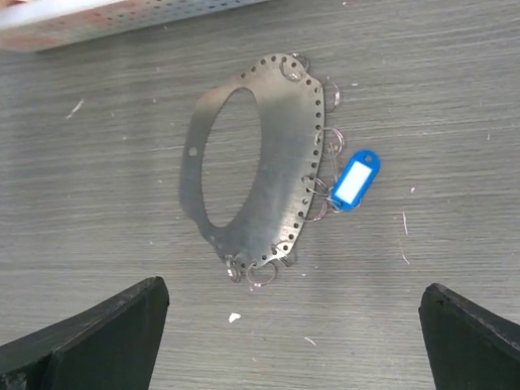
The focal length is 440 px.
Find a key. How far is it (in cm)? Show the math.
Pixel: (355, 180)
Opposite edges: (336, 210), (373, 152)
Size in pixels = √((373 − 336)² + (210 − 152)²) = 69 px
Physical size ≈ 5.0 cm
Distance = focal length × physical size ÷ size in pixels = 440 × 5.0 ÷ 69 = 31.9 cm
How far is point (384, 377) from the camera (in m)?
0.319
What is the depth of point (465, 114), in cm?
30.7
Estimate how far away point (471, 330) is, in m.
0.106
